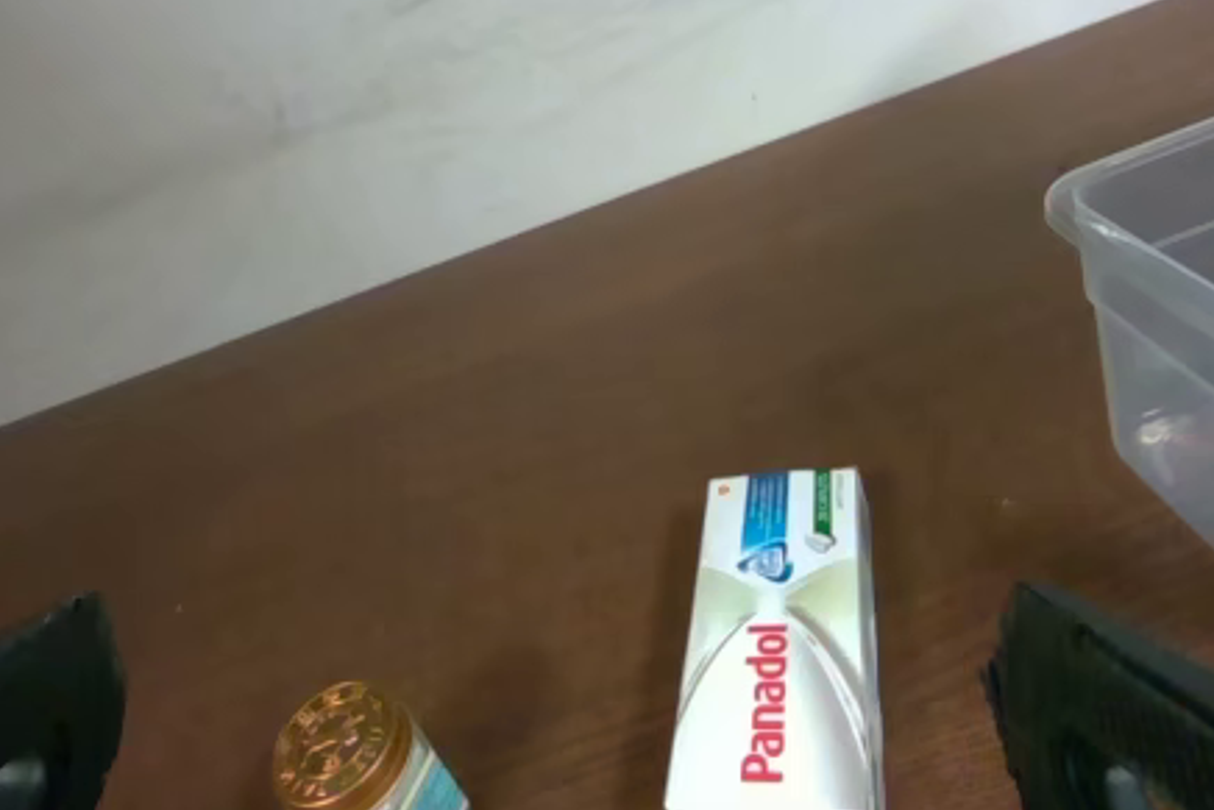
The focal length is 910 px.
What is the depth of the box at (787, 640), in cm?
25.4
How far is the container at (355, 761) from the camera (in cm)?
25.0
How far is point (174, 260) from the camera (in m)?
0.62
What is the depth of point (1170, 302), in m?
0.22
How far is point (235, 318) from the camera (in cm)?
64.3
